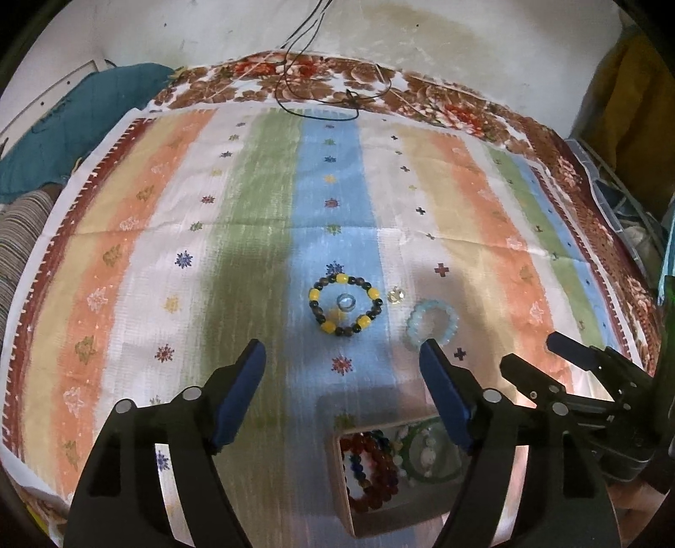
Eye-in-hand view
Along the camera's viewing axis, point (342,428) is twenty-two centimetres out.
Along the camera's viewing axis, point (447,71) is sixty-six centimetres out.
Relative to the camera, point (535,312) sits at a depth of thirty-three centimetres.
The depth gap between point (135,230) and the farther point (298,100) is twenty-seven centimetres.
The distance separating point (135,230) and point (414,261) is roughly forty centimetres.
